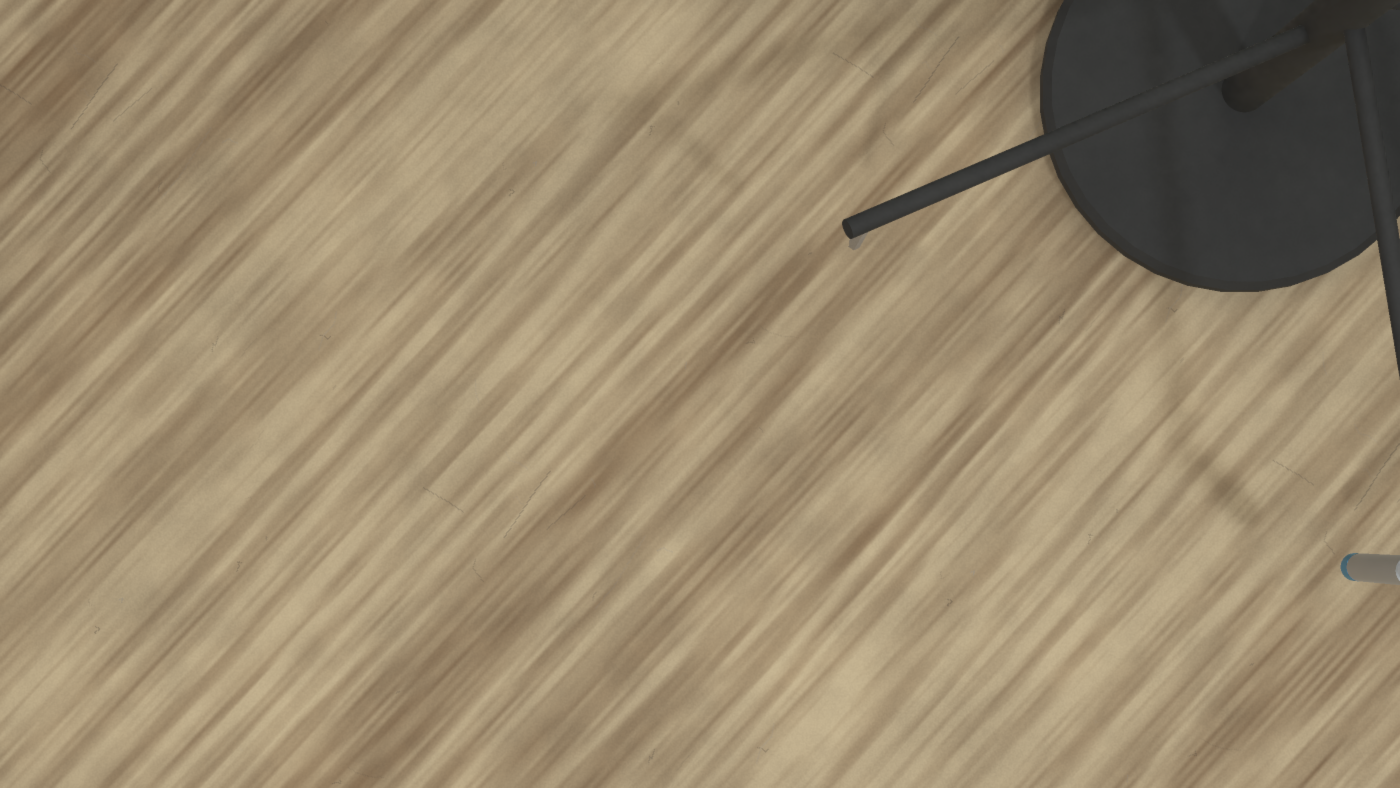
the spot at (1163, 18) distance from viewpoint: 885 mm
measured distance the spot at (1227, 108) to the spot at (889, 93): 128 mm
camera-to-spot at (1261, 133) distance: 882 mm
depth reading for the spot at (86, 56): 898 mm
the spot at (1163, 18)–the spot at (1261, 133) distance: 57 mm
the spot at (889, 93) depth value: 897 mm
